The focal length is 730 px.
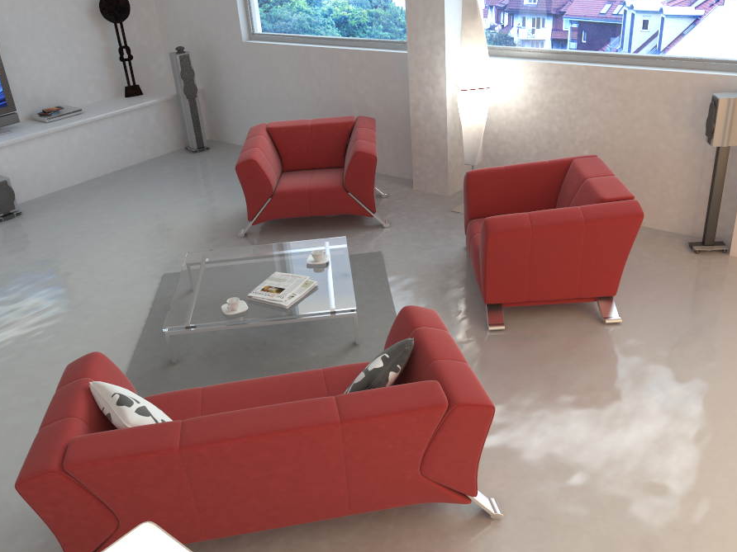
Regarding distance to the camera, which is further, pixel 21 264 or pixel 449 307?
pixel 21 264

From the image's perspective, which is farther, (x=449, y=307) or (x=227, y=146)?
(x=227, y=146)

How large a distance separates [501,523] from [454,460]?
0.46m

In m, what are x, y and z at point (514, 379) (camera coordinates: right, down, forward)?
(0.81, 0.58, 4.10)

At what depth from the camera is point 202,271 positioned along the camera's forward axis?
196 inches

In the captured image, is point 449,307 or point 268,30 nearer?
point 449,307

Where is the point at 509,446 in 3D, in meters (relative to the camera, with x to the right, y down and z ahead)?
(0.69, 0.84, 3.61)

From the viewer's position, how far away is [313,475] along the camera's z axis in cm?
284

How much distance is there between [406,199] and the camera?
672 centimetres

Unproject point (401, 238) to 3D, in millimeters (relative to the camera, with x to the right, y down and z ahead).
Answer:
(263, -300, 5936)

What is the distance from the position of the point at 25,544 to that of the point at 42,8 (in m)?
6.33

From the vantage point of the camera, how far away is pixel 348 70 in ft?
23.5

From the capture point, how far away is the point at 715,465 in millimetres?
3396

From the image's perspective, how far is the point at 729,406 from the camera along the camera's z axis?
12.4 feet

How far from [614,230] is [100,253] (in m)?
4.10

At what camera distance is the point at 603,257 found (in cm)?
445

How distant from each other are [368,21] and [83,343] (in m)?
4.02

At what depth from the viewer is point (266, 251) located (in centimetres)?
520

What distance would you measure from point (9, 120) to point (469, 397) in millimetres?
6547

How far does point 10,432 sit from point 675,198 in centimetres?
478

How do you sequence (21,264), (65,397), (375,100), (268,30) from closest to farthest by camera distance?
(65,397)
(21,264)
(375,100)
(268,30)

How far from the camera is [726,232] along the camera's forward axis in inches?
213

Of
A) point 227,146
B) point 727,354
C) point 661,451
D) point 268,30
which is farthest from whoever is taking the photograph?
point 227,146
